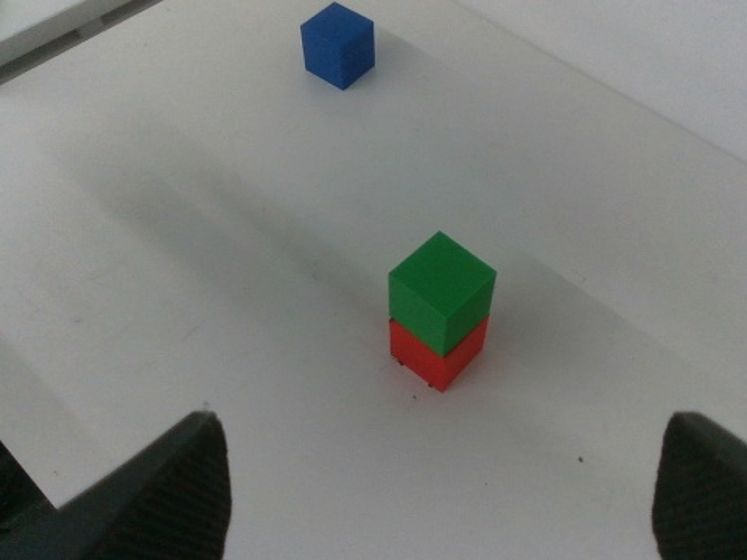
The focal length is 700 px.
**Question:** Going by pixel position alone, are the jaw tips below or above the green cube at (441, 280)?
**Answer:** Below.

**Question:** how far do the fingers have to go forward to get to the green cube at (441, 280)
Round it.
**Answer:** 30 cm.

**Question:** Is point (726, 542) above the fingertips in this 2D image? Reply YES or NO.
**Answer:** NO.

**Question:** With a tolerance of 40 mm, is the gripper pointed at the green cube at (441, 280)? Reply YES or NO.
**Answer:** NO.

